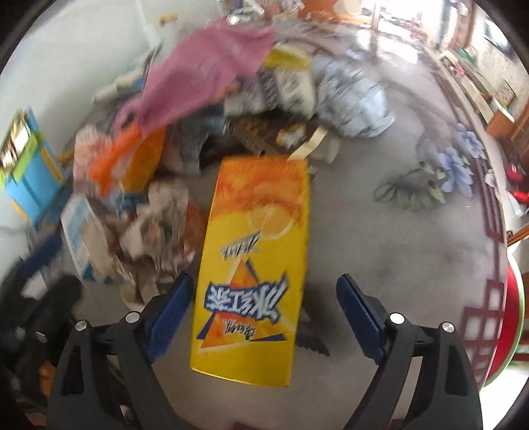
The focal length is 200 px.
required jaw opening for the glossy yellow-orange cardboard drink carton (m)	0.06
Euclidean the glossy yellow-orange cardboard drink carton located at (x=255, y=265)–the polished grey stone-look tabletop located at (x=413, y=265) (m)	0.12
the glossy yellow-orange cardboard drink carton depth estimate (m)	0.10
